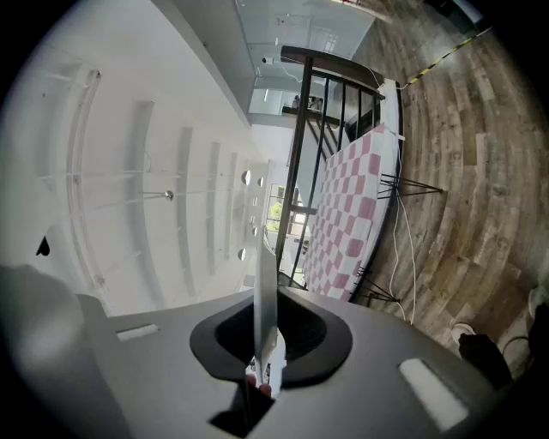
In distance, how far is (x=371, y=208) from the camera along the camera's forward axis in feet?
1.488

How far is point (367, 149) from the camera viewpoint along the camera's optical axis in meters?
0.431

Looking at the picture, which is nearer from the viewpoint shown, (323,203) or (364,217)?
(364,217)

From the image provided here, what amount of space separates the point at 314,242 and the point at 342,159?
0.623 meters

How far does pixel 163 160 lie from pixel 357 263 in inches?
140.75

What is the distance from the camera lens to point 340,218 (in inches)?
24.57

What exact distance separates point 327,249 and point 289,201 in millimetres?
552

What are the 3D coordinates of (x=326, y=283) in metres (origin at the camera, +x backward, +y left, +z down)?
(-0.646, -0.280, 0.345)

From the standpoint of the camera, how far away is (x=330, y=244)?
0.693 m

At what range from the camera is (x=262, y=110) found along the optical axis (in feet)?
10.593

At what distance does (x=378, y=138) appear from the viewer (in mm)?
375

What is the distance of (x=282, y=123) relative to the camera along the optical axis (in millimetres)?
3030

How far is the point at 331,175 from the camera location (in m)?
0.827

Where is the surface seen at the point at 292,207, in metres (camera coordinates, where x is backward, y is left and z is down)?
(-1.147, -0.156, -0.114)

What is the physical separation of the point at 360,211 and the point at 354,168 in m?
0.222

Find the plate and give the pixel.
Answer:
(264,282)

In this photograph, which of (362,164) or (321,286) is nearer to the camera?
(362,164)

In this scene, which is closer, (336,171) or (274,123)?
(336,171)
